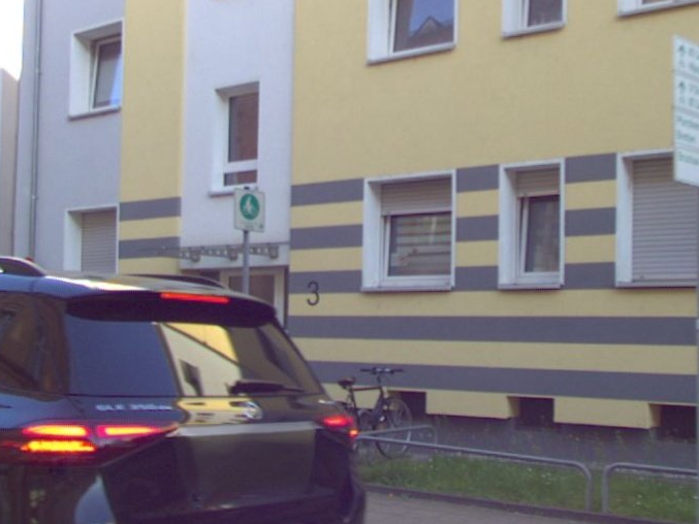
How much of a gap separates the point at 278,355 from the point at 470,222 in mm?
7685

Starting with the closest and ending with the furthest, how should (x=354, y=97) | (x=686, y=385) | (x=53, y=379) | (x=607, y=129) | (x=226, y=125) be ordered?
1. (x=53, y=379)
2. (x=686, y=385)
3. (x=607, y=129)
4. (x=354, y=97)
5. (x=226, y=125)

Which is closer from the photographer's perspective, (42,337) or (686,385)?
(42,337)

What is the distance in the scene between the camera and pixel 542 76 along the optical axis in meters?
11.4

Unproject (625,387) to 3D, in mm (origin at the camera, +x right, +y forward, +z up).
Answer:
(2797, 10559, -1246)

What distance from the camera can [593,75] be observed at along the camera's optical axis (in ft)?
36.3

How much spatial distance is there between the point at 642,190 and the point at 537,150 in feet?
3.90

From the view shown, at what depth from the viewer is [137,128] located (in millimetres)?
15228

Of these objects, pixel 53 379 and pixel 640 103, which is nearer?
pixel 53 379

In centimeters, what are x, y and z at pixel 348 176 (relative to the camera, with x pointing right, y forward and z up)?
(-3, 1286, 103)

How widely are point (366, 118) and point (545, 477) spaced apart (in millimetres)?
5079

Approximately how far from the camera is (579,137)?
11069mm

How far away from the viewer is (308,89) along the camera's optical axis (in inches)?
526

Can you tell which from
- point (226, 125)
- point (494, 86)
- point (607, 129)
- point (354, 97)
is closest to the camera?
point (607, 129)

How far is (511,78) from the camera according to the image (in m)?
11.6

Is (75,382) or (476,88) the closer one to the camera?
(75,382)

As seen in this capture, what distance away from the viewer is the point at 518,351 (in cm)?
1131

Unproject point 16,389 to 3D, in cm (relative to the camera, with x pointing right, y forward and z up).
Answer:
(-116, 353, -43)

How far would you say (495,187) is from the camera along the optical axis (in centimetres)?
1163

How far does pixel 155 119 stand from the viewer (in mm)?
15001

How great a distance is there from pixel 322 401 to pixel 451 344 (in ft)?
24.9

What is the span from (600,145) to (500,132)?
47.6 inches

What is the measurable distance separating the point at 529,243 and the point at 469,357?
142cm
